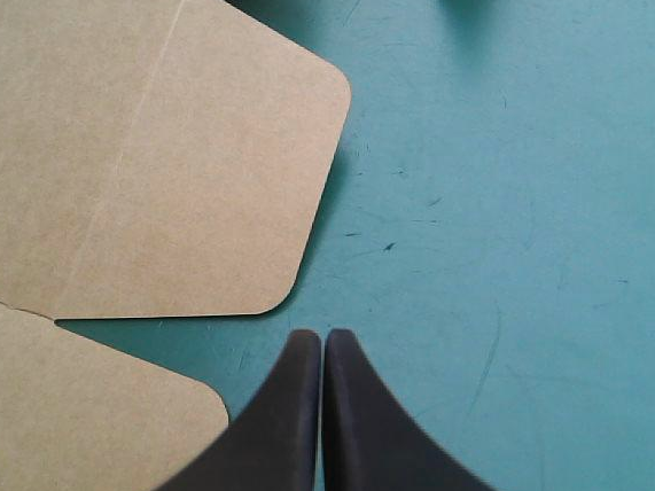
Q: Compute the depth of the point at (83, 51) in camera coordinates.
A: 30.2 cm
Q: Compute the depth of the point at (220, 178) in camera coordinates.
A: 27.2 cm
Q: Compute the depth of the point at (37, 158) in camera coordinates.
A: 27.6 cm
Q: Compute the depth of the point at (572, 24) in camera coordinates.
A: 32.0 cm
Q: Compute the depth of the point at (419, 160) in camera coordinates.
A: 28.4 cm
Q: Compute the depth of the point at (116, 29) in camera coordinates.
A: 30.2 cm
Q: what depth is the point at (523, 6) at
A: 32.7 cm
